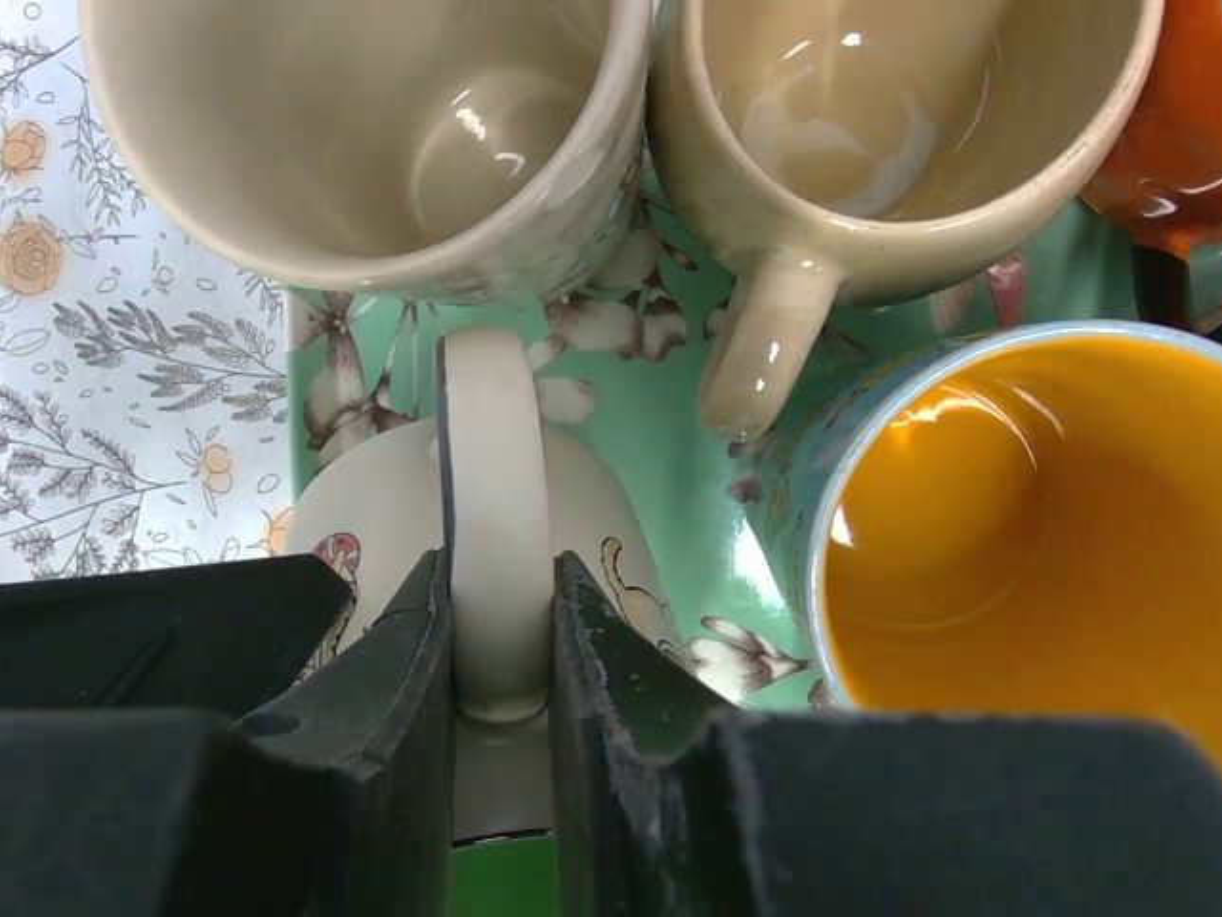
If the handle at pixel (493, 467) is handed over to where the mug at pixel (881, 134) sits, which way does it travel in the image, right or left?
right

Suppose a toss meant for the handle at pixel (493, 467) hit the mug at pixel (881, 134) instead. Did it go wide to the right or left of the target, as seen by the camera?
right

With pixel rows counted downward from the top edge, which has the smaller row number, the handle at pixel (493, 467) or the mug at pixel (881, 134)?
the mug

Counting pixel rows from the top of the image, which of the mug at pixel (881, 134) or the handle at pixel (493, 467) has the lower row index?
the mug

